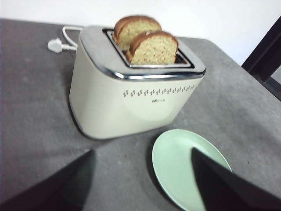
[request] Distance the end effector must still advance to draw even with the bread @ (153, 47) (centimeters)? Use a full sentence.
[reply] Projected onto the approach axis, the distance from the fingertips to the bread @ (153, 47) comes to 26.1 cm.
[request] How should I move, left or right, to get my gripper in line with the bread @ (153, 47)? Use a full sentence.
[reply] To bring the tool in line with the bread @ (153, 47), nudge it right.
